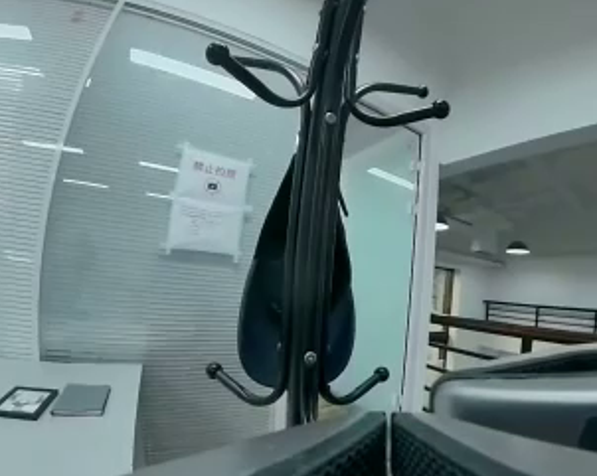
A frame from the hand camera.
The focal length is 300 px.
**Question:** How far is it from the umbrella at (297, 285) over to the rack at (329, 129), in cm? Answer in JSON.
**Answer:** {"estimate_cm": 16.8}

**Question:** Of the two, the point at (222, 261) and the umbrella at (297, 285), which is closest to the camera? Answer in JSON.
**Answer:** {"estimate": "umbrella at (297, 285)"}

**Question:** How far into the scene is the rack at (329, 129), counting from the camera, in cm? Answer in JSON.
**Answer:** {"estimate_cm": 31.3}

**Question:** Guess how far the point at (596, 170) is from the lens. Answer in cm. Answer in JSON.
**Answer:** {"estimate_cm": 200.9}

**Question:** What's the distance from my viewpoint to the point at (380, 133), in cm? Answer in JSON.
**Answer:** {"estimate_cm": 209.3}

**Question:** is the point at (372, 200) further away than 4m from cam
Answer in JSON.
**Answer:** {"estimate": false}

